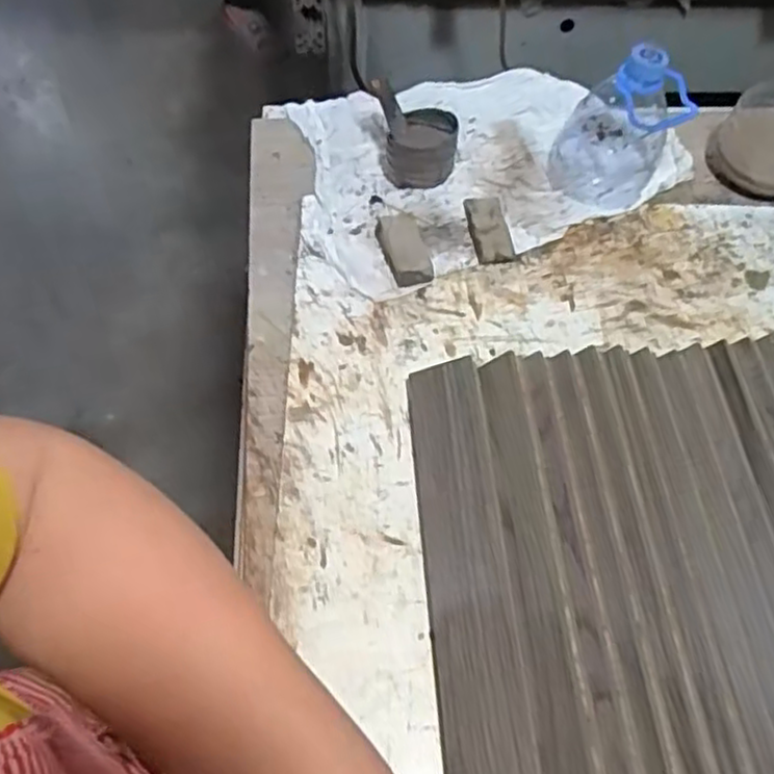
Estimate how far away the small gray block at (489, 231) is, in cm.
65.0
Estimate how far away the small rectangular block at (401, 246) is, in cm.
63.0
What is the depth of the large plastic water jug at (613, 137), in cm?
65.1
